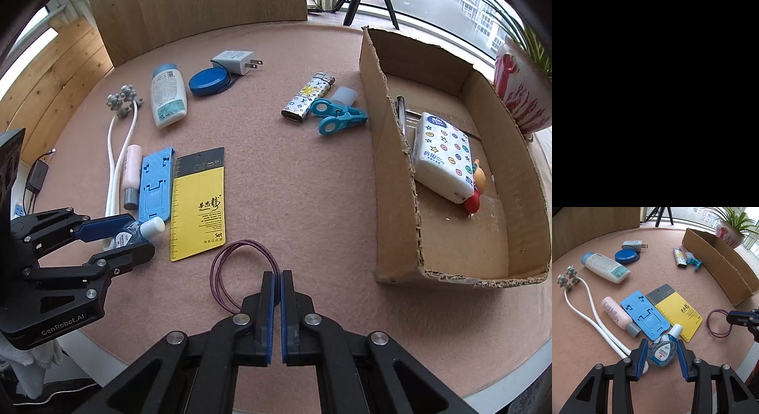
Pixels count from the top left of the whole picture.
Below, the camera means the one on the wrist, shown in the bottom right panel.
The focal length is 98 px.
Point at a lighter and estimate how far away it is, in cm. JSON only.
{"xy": [680, 258], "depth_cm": 20.2}
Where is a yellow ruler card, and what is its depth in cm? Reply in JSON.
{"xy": [677, 313], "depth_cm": 15.3}
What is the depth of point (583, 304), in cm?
13.3
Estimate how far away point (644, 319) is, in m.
0.137
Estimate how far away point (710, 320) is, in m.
0.162
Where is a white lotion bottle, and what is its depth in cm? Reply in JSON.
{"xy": [606, 267], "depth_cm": 13.9}
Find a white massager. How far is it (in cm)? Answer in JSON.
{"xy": [593, 305], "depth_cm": 12.6}
